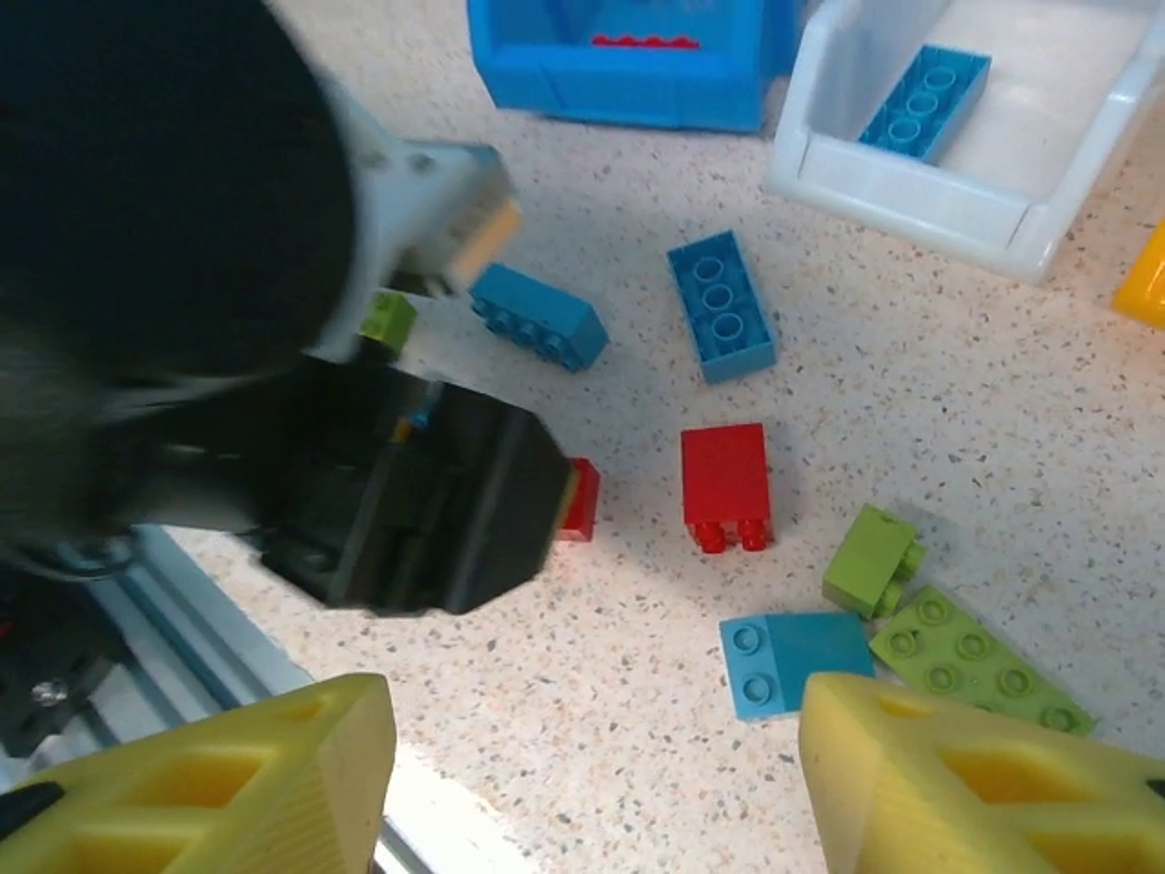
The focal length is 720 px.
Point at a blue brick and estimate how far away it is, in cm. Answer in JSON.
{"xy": [734, 341], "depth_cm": 30.1}
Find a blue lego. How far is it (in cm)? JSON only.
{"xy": [929, 108], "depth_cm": 31.8}
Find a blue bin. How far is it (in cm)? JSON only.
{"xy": [539, 62], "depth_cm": 35.6}
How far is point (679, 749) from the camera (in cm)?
26.3
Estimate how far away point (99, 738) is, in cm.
34.1
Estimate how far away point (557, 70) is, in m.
0.353
